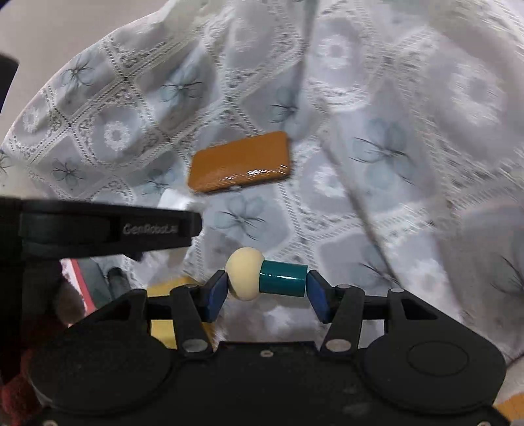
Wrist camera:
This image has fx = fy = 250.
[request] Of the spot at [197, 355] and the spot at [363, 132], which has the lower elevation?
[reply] The spot at [363, 132].
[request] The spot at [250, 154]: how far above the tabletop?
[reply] 2.0 centimeters.
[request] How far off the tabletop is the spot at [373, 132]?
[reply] 6.8 centimeters.
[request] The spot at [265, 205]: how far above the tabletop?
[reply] 0.0 centimeters.
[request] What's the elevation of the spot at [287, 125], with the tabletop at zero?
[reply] 2.8 centimeters.
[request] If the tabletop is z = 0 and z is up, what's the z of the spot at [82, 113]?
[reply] 17.8 centimeters.
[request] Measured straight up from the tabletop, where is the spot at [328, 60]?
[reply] 11.9 centimeters.
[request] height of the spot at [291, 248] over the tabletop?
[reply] 0.0 centimeters.
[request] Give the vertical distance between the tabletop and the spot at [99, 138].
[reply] 13.0 centimeters.
